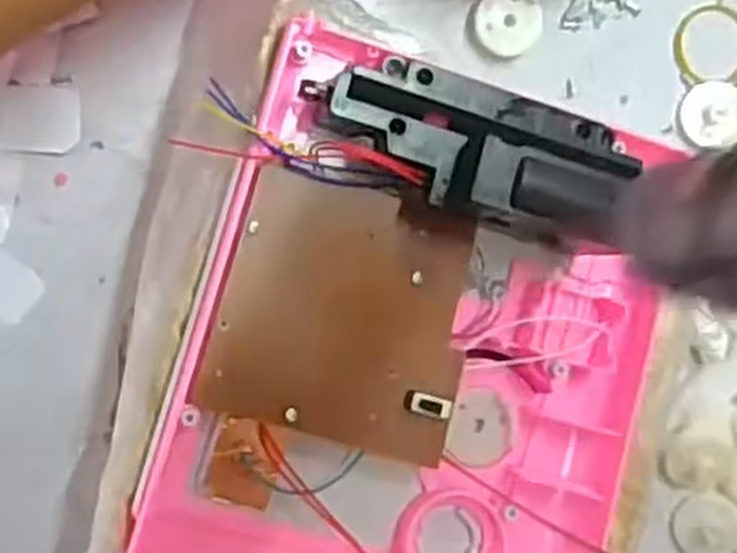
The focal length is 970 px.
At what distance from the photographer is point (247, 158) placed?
27.0 centimetres

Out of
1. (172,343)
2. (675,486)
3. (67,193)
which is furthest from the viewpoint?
(675,486)

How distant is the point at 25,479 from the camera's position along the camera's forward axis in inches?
11.80

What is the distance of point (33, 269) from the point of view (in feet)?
0.973

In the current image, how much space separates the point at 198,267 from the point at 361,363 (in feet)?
0.180

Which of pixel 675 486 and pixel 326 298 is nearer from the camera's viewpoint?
pixel 326 298

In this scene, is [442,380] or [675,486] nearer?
[442,380]

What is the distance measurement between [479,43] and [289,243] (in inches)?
4.07

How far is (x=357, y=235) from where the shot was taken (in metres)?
0.284

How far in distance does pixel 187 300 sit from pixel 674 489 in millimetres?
188

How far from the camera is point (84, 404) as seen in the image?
30.4cm

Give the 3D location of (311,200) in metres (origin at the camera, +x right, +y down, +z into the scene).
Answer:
(-0.017, -0.022, 0.280)

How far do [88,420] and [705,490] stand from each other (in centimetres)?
21.4

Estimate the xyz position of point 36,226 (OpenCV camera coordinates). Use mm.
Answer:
(-104, -16, 296)

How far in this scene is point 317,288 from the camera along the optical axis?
0.925 ft

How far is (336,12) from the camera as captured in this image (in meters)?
0.290

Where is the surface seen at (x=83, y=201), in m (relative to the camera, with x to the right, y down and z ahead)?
(-0.091, -0.024, 0.300)

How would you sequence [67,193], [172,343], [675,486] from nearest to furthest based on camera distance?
[172,343], [67,193], [675,486]

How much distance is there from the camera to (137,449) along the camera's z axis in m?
0.271

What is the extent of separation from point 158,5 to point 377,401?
0.143m

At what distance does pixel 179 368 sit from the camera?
0.883 ft
